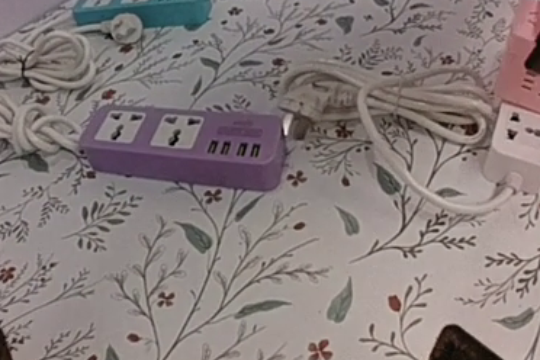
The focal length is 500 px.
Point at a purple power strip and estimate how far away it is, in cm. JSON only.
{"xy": [228, 150], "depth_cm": 35.0}
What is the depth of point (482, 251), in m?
0.28
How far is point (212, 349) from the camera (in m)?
0.27
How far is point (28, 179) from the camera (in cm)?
40.5
